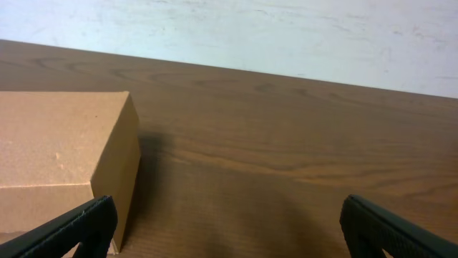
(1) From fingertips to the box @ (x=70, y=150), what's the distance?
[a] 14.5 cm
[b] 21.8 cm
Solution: [a]
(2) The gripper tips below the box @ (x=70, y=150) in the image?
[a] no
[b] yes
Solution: [b]
